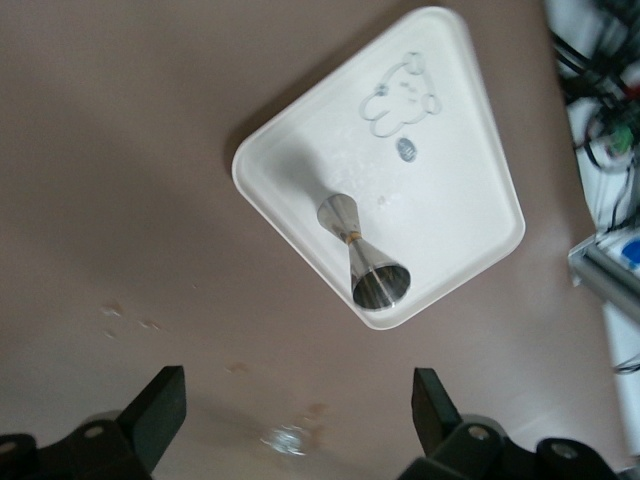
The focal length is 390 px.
- What is the depth value of the tray? A rough figure will do.
- 38cm.
- I'd like to know the width of the tray. A rough figure will do.
- 23cm.
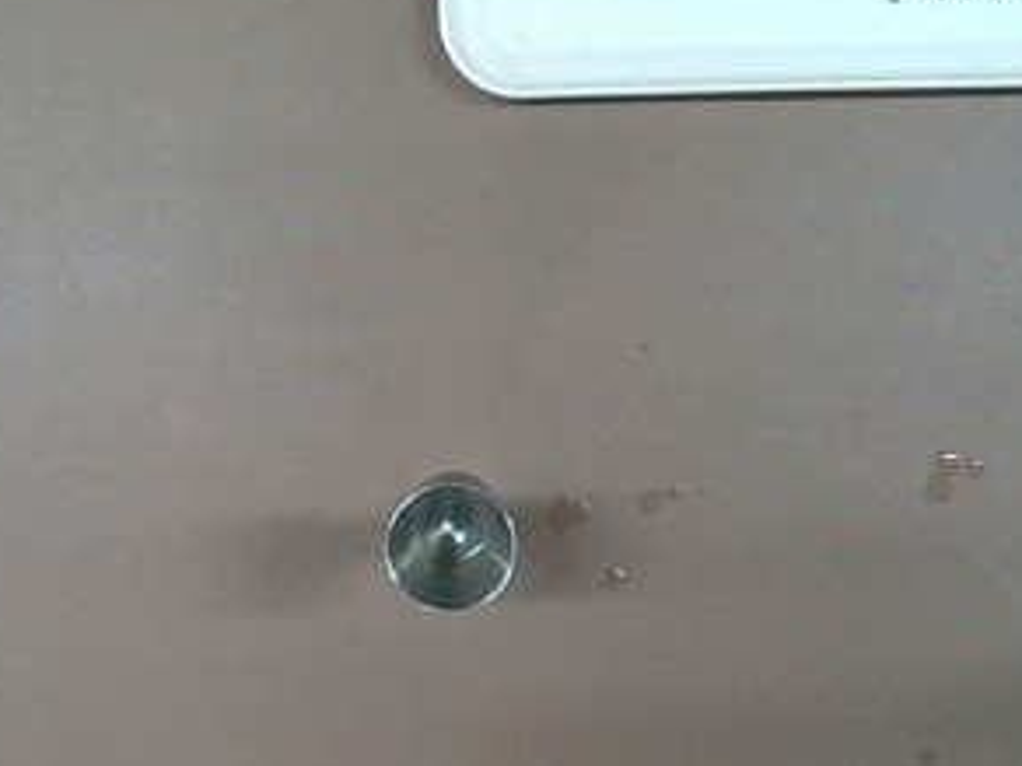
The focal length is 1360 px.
- What is the depth value of the cup? A rough figure will do.
- 60cm.
- I'd like to know the width of the cup. A rough figure will do.
- 6cm.
